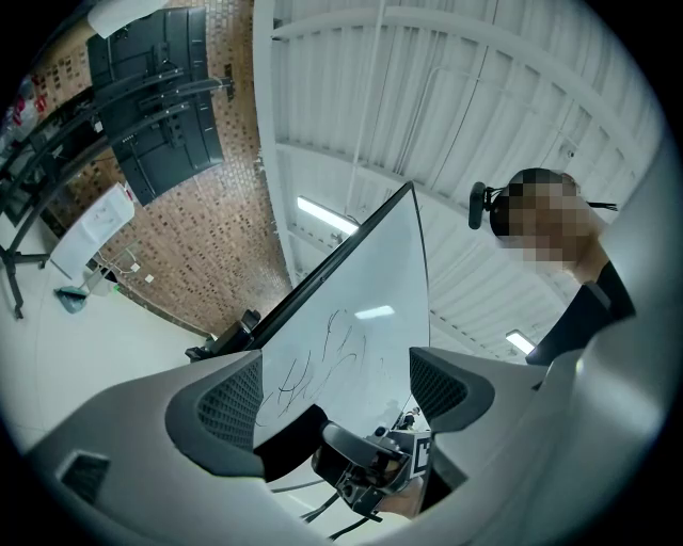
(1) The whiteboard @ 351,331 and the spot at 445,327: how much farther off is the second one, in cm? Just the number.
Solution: 217
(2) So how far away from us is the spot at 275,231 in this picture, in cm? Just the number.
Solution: 292
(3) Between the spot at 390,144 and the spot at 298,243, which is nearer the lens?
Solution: spot at 390,144
